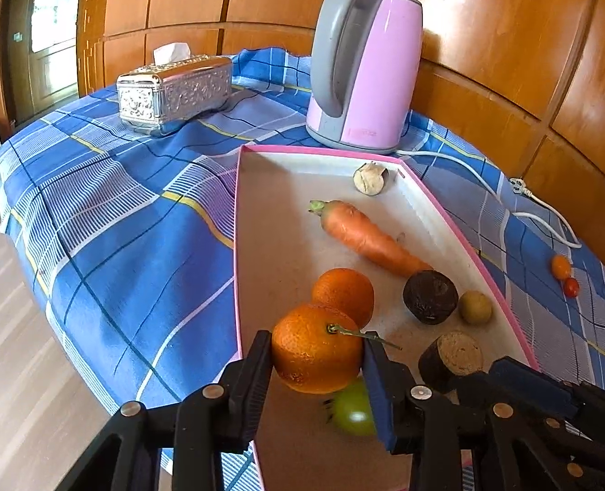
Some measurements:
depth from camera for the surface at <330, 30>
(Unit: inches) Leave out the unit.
8.7
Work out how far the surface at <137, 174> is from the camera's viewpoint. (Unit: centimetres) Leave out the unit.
27.1
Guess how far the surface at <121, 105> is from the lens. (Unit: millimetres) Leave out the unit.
334
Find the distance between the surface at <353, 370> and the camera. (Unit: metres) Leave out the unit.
0.101
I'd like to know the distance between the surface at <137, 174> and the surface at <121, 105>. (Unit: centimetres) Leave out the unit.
18.5
